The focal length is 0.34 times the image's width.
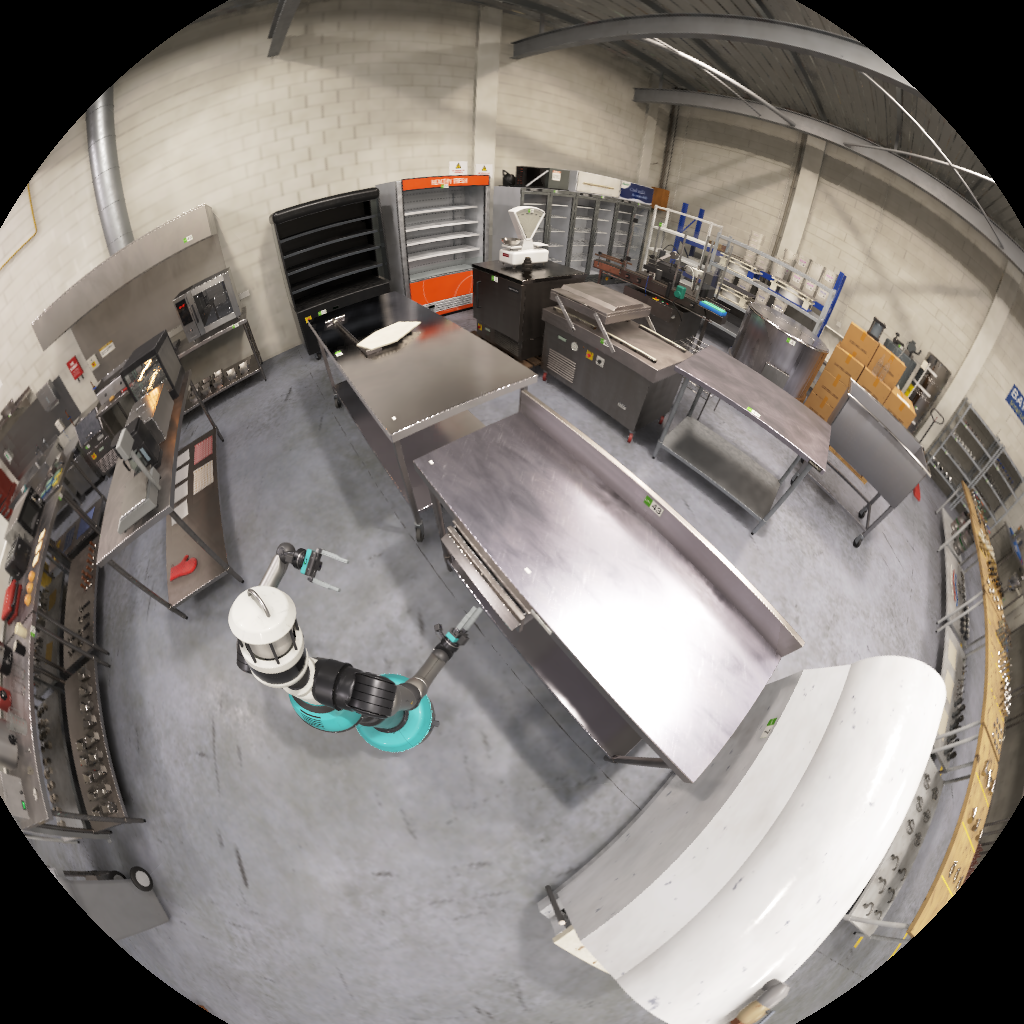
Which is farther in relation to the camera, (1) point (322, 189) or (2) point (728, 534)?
(1) point (322, 189)

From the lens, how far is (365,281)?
3.586 meters

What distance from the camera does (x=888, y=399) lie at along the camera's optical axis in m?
2.230

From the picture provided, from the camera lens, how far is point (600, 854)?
1.126 m

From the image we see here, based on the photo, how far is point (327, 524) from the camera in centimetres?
227.8

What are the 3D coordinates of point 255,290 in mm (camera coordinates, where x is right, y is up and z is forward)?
(-3298, 2848, 3047)

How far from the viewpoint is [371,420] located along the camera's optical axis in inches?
101.58

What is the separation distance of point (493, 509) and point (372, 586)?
1176mm

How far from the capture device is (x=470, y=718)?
1.607 meters

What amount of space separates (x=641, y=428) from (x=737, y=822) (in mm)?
3018

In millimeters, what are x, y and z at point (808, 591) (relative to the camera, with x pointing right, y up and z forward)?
(2368, -635, 2068)

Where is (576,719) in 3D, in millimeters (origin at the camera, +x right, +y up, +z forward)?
(310, -998, 1477)

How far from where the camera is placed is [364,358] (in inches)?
76.31

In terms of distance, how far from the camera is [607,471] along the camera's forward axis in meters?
1.356

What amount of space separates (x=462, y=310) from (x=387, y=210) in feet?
6.149

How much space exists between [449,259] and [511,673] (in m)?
5.308

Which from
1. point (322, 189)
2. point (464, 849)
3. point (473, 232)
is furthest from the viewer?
point (473, 232)

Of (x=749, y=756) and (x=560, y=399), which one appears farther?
(x=560, y=399)

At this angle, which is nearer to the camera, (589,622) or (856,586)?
(589,622)

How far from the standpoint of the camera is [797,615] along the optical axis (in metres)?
1.952

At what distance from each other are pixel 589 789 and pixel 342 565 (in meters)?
1.974

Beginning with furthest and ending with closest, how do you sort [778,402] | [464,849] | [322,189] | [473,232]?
[473,232] → [322,189] → [778,402] → [464,849]

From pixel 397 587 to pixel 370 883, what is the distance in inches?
70.61
